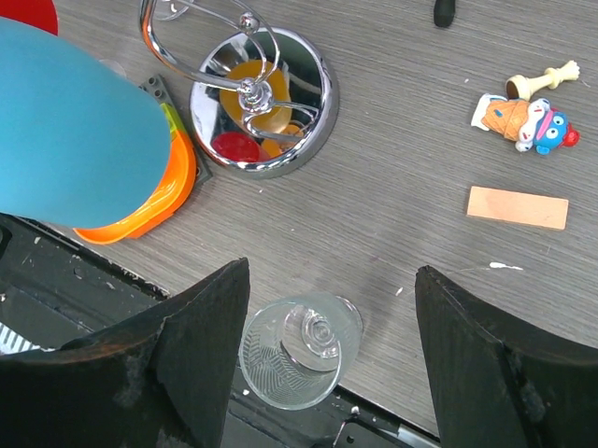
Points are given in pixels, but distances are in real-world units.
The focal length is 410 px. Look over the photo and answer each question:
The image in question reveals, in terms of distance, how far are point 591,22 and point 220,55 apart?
1.088 feet

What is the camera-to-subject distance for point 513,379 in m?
0.063

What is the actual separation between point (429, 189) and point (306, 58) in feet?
0.538

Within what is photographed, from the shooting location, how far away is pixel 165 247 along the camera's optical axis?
0.416 m

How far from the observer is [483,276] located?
0.323m

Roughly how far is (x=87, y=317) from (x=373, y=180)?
0.322 m

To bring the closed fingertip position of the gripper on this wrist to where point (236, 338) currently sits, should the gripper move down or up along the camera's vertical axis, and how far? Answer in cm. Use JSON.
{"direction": "down", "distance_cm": 2.1}

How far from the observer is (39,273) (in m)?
0.456

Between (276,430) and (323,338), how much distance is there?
112mm

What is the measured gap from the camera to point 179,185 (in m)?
0.383

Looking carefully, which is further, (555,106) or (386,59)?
(386,59)

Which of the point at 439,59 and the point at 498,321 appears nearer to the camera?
the point at 498,321

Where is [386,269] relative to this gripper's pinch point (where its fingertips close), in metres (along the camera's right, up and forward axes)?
(0.066, -0.022, 0.199)

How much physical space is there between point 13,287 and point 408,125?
446mm

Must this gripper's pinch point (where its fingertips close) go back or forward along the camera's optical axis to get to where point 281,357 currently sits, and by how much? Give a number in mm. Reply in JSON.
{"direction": "forward", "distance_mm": 152}

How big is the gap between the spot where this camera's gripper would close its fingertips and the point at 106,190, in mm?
113

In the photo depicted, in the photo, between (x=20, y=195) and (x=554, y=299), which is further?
(x=554, y=299)

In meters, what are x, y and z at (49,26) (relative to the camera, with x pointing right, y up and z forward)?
(-0.143, 0.114, 0.246)

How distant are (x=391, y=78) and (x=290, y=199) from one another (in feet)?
0.476

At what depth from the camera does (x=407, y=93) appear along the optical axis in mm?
358

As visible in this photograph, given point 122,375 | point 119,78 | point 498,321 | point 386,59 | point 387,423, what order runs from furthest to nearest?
point 386,59 → point 387,423 → point 119,78 → point 498,321 → point 122,375

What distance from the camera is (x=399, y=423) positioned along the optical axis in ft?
1.094

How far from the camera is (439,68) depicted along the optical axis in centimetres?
35.1

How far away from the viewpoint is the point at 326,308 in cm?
27.5

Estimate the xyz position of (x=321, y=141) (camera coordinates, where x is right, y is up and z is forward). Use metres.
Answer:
(0.022, 0.076, 0.370)

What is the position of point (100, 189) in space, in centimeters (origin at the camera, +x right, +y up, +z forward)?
(-8.9, 1.5, 19.1)

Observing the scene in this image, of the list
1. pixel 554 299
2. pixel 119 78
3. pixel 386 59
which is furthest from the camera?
pixel 386 59
